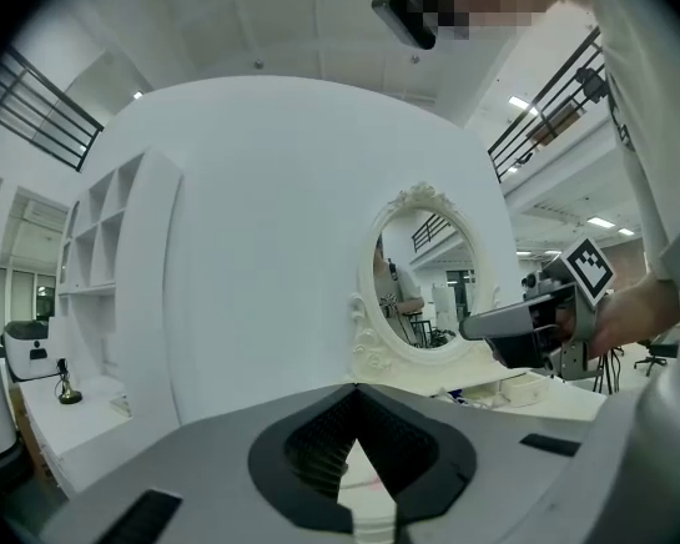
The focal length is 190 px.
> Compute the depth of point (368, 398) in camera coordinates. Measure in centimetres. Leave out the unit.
8.6
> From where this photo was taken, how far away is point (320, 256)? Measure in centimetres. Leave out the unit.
71.9
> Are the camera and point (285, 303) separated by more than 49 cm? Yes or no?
Yes.
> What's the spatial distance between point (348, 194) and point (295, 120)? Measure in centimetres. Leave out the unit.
56.3
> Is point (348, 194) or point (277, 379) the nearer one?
point (277, 379)
